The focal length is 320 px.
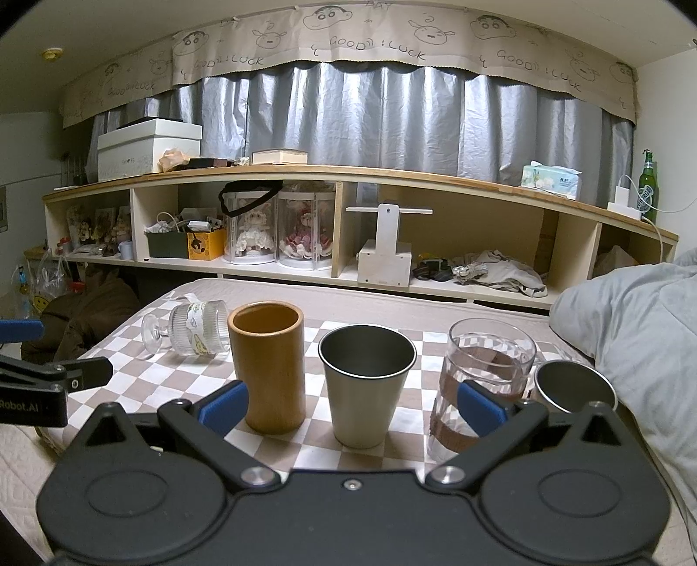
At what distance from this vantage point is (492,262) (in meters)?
0.856

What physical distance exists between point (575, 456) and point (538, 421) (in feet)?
0.061

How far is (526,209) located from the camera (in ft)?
3.047

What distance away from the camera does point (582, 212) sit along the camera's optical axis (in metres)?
0.663

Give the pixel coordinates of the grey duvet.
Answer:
[632,314]

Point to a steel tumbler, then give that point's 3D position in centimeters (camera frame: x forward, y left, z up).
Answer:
(367,385), at (24.6, -0.9, -6.5)

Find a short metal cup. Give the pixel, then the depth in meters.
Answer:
[575,388], 0.251 meters

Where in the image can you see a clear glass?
(483,380)

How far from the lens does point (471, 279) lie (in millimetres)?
886

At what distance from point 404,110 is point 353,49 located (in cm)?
28.5

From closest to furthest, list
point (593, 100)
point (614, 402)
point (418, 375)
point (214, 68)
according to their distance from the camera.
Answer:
point (614, 402) < point (418, 375) < point (593, 100) < point (214, 68)

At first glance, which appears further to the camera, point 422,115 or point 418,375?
point 422,115

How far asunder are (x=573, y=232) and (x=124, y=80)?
6.307 feet

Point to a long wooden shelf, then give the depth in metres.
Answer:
(349, 174), 0.730 metres

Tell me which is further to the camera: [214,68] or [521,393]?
[214,68]

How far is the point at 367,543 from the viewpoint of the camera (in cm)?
3.9

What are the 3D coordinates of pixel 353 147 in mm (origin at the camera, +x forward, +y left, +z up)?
(1012, 8, 522)

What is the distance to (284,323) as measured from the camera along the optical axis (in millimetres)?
317

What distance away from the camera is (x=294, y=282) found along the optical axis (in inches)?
34.31

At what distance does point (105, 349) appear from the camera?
0.395 metres

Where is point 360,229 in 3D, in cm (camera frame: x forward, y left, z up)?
(101.4, -1.6, 23.0)

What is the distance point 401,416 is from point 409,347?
0.100 m
